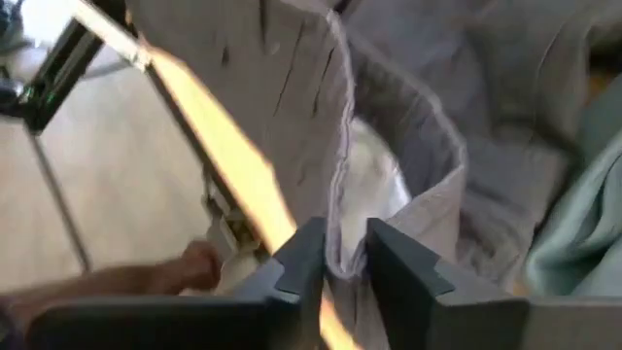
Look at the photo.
What is the distance between the camera and the surface at (x=571, y=112)? A rough figure will do. Spell it out. Twenty-one centimetres.
Depth reading at the surface at (x=565, y=54)? A rough figure will do. Spell it out. Twenty-one centimetres.
Taking depth into account, what's the distance between the surface at (x=99, y=46) and the surface at (x=557, y=317)? A rough figure will do. Spell it out. Sixty-seven centimetres.
Camera distance of the surface at (x=132, y=41)? A rough figure will do. Spell it out. Forty-seven centimetres.
The surface at (x=557, y=317) or the surface at (x=323, y=276), which one's closer? The surface at (x=557, y=317).
Quick one: depth of the surface at (x=99, y=46)? A rough figure will do. Spell it out. Fifty-two centimetres.
